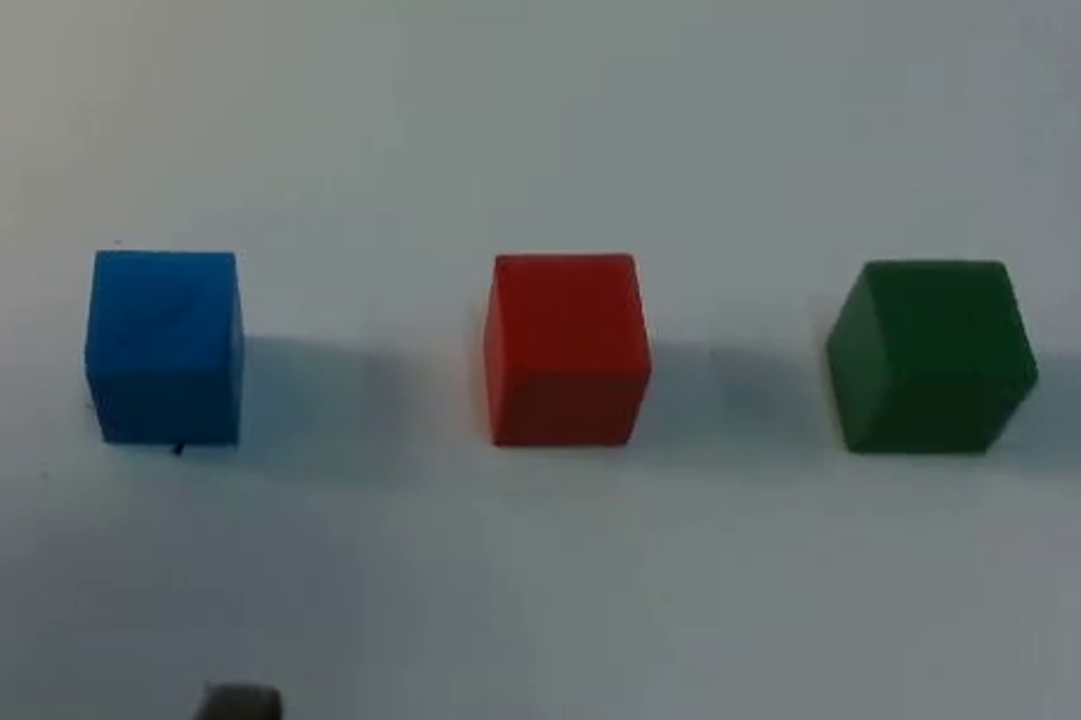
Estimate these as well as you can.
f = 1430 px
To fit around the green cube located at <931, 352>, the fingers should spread 7 centimetres.
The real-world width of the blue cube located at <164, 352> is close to 5 centimetres.
